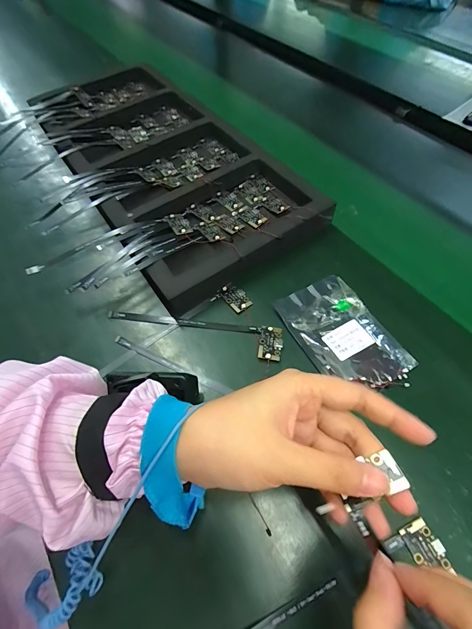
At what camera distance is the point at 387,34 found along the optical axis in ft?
3.54

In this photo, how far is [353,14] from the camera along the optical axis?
3.598ft

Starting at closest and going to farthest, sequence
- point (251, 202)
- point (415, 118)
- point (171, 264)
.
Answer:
point (171, 264), point (251, 202), point (415, 118)

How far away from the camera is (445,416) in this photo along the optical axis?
0.873ft

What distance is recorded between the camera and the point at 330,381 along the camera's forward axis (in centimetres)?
19.1

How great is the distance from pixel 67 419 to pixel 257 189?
34.1 centimetres

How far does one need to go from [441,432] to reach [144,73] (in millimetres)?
715

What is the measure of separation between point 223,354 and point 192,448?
0.14 meters

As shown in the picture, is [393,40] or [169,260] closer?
[169,260]

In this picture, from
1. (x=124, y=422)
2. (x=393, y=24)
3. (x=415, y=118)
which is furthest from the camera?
(x=393, y=24)

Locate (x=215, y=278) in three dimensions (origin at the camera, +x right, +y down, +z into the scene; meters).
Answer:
(-0.021, -0.037, 0.322)

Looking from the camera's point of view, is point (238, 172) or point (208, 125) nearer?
point (238, 172)

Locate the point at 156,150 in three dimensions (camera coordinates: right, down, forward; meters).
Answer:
(-0.113, -0.233, 0.453)

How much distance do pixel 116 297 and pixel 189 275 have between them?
10.0 cm

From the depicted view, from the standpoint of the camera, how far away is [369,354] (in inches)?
11.50

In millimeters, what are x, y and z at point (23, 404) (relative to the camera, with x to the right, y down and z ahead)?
(-131, 56, 196)

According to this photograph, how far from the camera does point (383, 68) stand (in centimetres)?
115.7

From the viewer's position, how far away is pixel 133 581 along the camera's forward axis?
0.22 metres

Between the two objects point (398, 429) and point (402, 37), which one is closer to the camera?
point (398, 429)

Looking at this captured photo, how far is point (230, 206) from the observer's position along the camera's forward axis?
15.66 inches

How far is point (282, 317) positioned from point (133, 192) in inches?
9.96

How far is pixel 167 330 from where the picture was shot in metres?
0.32

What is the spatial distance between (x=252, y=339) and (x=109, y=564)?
203 mm
